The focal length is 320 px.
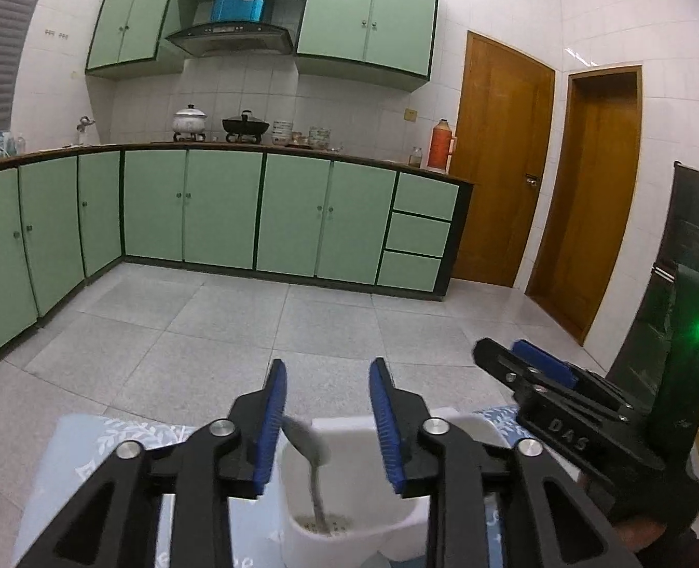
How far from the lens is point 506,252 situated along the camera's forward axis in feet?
8.283

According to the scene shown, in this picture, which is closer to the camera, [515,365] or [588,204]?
[515,365]

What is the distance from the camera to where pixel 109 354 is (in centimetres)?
96.9

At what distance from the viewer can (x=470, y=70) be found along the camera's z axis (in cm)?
189.3

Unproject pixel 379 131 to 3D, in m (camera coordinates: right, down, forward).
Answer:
(0.222, -1.073, 2.060)

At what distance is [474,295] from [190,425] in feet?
6.714

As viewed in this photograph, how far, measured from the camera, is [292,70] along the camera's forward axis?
72.21 inches

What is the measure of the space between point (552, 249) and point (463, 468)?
9.493ft

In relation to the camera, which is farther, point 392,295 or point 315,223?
point 392,295

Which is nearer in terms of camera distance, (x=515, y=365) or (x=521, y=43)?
(x=515, y=365)

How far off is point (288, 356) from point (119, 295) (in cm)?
99.7

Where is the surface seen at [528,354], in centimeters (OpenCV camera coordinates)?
(13.5, 5.2, 20.7)

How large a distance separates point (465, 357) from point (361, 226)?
35.58 inches

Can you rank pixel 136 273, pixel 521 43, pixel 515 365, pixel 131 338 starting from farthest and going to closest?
pixel 521 43 > pixel 136 273 > pixel 131 338 > pixel 515 365

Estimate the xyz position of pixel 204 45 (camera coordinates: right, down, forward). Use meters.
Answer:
(-0.917, -1.578, 1.493)

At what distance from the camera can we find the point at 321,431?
177 mm

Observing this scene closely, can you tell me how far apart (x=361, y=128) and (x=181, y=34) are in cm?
139.8

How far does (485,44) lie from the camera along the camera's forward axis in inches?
70.48

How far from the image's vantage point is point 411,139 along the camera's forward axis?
209.7cm

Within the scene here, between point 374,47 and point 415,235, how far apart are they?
1150 mm

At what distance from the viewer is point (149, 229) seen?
5.515 feet

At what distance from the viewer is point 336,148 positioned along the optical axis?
6.838 feet

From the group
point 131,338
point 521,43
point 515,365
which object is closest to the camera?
point 515,365
